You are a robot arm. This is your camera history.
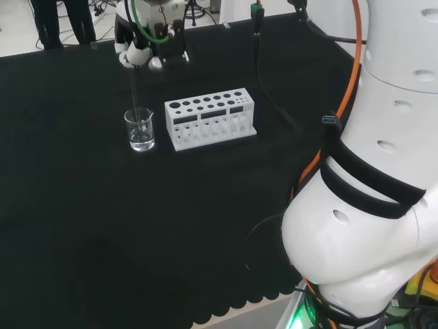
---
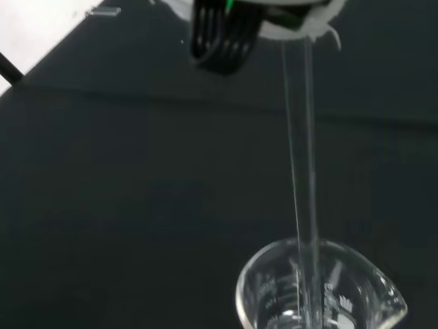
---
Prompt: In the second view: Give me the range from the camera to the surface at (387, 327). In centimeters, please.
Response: 22.9cm

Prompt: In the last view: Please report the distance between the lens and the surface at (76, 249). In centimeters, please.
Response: 40.7cm

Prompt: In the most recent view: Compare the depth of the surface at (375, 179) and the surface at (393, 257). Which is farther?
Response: the surface at (375, 179)

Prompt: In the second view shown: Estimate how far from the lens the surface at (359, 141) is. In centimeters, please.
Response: 46.0cm

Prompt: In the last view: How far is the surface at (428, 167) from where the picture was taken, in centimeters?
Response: 42.6cm

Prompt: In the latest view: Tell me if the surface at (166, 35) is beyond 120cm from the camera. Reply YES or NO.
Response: NO

